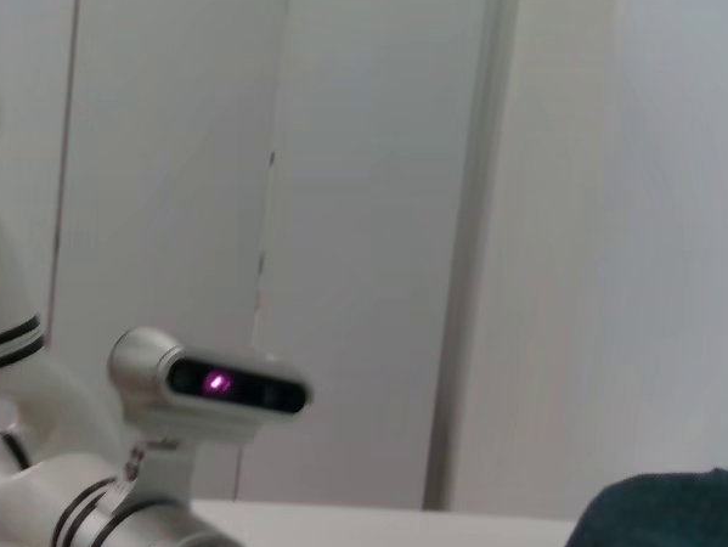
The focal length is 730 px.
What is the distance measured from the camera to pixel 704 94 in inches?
26.08

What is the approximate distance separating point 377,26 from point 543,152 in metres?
0.379

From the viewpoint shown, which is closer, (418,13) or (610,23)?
(610,23)

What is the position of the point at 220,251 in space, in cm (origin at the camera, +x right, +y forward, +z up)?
(-23.4, 120.8, 3.7)

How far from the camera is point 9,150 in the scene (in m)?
1.162

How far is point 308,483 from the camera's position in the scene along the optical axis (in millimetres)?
1248

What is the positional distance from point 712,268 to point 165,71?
0.878m

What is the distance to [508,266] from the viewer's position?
1040 millimetres

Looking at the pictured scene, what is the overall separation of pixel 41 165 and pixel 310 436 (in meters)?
0.609

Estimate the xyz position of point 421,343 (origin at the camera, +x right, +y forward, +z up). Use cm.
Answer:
(9.5, 122.4, -11.7)

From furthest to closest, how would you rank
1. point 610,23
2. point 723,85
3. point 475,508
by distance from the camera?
point 475,508 > point 610,23 > point 723,85

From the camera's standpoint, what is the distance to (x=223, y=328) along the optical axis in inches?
48.06

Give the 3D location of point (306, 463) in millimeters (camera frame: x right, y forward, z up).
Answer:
(-96, 1245, -320)

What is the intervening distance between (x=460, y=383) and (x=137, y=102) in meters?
0.679

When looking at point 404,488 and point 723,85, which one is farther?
point 404,488

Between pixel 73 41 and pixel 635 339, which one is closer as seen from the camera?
pixel 635 339

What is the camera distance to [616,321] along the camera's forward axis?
0.767m

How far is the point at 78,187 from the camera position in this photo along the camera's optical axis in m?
1.179

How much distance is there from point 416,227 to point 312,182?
18.4 cm

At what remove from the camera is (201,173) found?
1195mm

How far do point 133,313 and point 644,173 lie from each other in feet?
2.712

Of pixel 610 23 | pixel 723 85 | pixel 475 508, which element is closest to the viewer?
pixel 723 85

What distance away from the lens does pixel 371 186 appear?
1.199 metres
